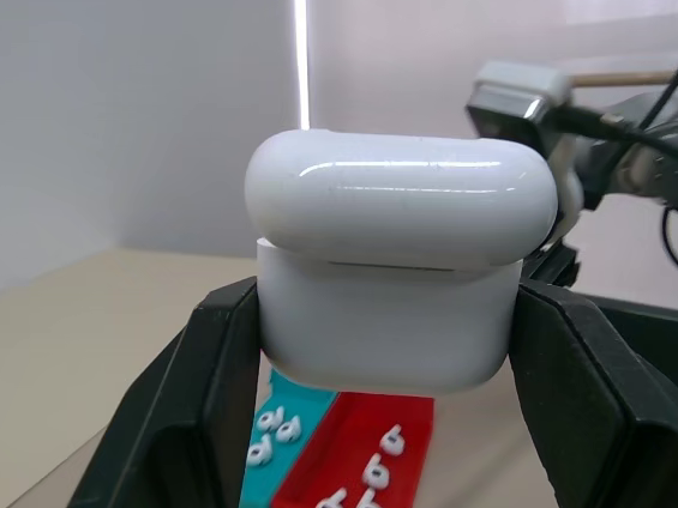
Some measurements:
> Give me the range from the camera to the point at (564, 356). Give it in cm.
About 7.2 centimetres.
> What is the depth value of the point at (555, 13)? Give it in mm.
Looks like 907 millimetres.
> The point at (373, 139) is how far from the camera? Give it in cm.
That's 7.8 centimetres.
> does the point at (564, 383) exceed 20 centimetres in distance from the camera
Nope
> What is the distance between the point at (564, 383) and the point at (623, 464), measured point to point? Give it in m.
0.013 metres or so.
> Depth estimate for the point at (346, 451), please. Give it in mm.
It's roughly 340 millimetres from the lens.
